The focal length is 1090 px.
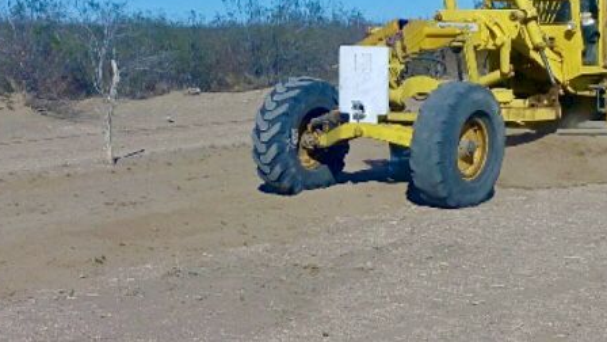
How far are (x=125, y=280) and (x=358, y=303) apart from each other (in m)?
1.71

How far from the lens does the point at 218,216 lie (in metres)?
9.85

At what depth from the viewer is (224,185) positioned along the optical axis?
11.9 metres

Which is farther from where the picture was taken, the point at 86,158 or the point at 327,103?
the point at 86,158

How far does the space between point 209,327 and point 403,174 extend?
18.4ft

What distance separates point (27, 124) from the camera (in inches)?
755

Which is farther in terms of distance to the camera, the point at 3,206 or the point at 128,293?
the point at 3,206

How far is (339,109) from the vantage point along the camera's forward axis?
1092 cm

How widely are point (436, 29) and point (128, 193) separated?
11.8ft

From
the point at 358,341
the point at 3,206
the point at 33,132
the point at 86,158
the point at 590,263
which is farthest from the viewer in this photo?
the point at 33,132

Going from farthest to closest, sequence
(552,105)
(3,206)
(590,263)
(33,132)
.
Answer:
1. (33,132)
2. (552,105)
3. (3,206)
4. (590,263)

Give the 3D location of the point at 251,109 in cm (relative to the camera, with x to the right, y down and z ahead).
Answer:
(-107, -127, 2233)

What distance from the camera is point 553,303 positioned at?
7.07 metres

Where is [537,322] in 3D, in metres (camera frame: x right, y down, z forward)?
(1.41, 0.91, 6.66)

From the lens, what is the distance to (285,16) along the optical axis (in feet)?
98.2

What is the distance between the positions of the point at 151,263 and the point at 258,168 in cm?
273

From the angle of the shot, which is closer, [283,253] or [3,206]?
[283,253]

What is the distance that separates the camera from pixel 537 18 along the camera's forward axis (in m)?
12.0

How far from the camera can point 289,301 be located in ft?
23.6

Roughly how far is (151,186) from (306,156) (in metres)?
1.83

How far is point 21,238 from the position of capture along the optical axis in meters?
8.96

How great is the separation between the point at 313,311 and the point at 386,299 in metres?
0.56

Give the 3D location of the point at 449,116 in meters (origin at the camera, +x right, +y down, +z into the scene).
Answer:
(1.30, -0.49, 9.73)
